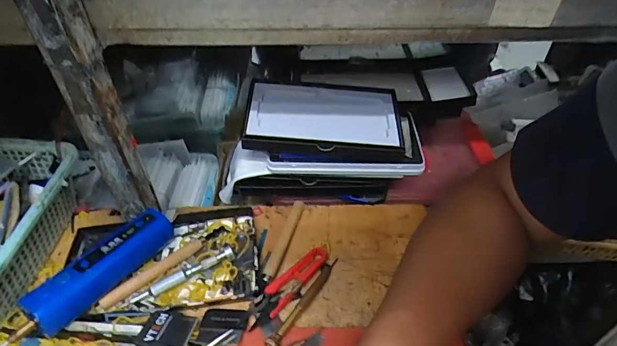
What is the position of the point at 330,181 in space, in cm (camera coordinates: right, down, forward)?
(2.6, 0.9, 45.9)

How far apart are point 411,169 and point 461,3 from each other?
0.196m

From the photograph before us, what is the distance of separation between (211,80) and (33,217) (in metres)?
0.467

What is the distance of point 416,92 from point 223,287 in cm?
36.1

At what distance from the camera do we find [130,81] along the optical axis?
0.735 meters

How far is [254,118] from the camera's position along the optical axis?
0.437 meters

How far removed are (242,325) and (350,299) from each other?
98 mm

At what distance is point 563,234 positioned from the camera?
0.312 metres

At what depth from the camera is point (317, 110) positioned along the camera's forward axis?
45.9 centimetres

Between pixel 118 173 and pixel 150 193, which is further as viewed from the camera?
pixel 150 193

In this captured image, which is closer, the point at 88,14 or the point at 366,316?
the point at 88,14

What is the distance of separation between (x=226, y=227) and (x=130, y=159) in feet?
0.387

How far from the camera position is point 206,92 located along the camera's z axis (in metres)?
0.749

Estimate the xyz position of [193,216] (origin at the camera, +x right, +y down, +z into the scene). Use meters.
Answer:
(-0.123, 0.047, 0.424)

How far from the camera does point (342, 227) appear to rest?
42.5 centimetres

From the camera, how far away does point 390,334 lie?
0.261 metres

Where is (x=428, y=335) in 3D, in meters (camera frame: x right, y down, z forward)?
(0.080, 0.109, 0.265)

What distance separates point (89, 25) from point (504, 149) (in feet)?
1.902

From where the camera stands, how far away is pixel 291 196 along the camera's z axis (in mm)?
481

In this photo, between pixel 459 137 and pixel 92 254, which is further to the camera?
pixel 459 137

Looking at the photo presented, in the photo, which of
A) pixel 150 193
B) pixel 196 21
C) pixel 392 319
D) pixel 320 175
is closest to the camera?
pixel 392 319

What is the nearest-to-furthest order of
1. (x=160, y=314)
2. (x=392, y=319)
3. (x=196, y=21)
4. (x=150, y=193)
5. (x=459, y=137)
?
(x=392, y=319) < (x=196, y=21) < (x=160, y=314) < (x=150, y=193) < (x=459, y=137)

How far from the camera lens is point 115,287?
0.359 metres
